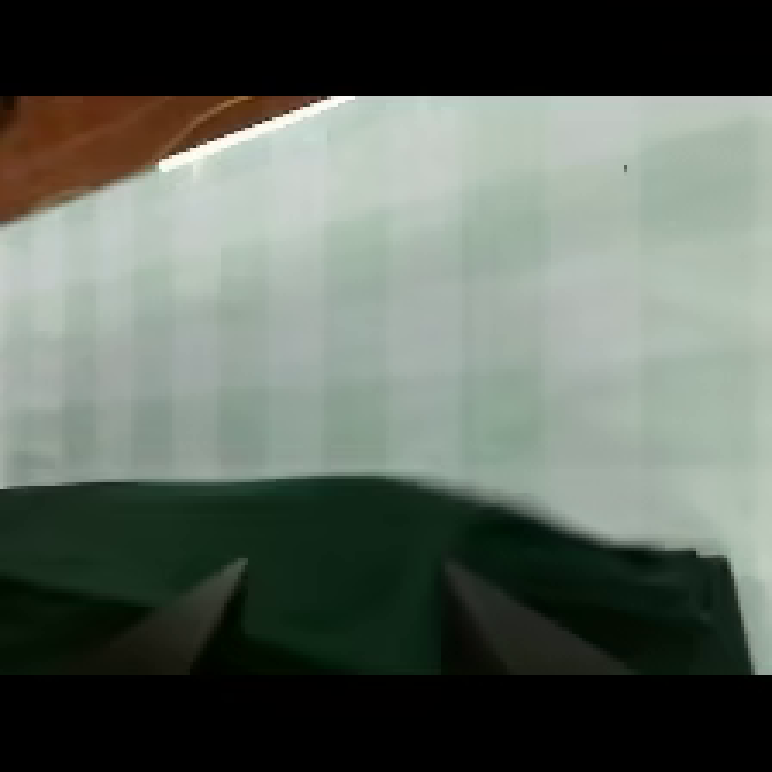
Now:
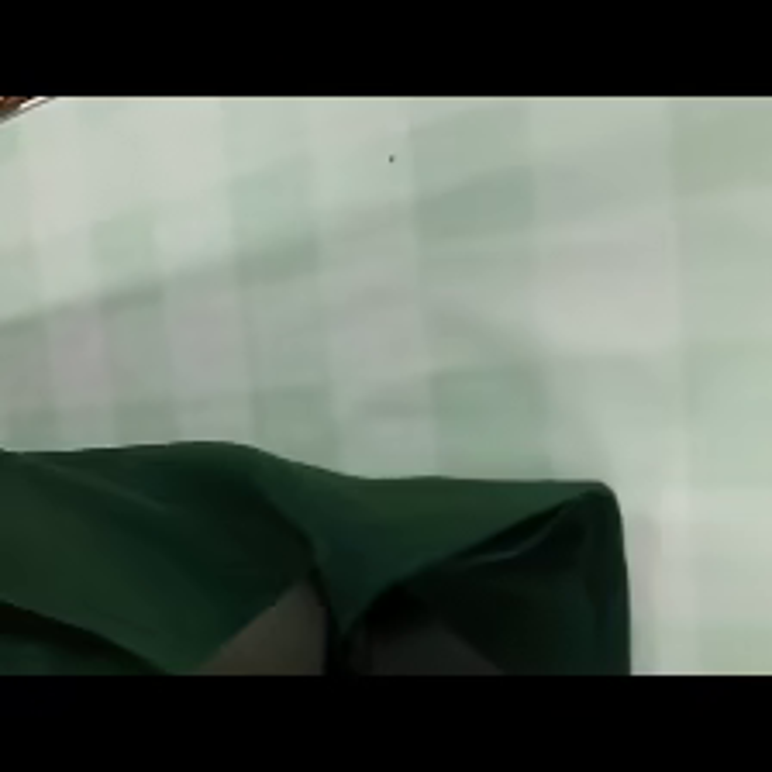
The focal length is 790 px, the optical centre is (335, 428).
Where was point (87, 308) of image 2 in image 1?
[305, 287]
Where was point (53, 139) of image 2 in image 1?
[294, 142]
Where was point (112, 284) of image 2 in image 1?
[331, 266]
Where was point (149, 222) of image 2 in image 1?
[377, 213]
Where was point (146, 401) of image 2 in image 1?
[351, 371]
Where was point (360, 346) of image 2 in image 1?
[573, 323]
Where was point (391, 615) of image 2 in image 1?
on the gripper
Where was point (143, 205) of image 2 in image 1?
[372, 198]
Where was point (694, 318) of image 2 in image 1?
out of view
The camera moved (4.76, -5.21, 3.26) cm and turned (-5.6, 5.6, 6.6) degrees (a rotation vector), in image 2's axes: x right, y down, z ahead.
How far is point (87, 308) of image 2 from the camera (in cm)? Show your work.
Match in image 1: (305, 287)
Lens distortion: small
Corrected for the turn = (305, 287) rotated by (5.6, -5.6, -6.6) degrees = (205, 213)
Disparity in x = 205 - 87 = 118 px
Pixels from centre = 205 - 335 = -130 px
Depth = (focal length · move right - pixels from centre · move ahead) / disparity = (790 · 4.76 - (-130) · 3.26) / 118 = (3760.4 - (-423.8)) / 118 = 4184.2 / 118 = 35.5 cm
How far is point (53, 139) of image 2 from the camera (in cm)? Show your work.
Match in image 1: (294, 142)
Lens distortion: small
Corrected for the turn = (294, 142) rotated by (5.6, -5.6, -6.6) degrees = (174, 59)
Disparity in x = 174 - 53 = 121 px
Pixels from centre = 174 - 335 = -161 px
Depth = (focal length · move right - pixels from centre · move ahead) / disparity = (790 · 4.76 - (-161) · 3.26) / 121 = (3760.4 - (-524.86)) / 121 = 4285.26 / 121 = 35.4 cm
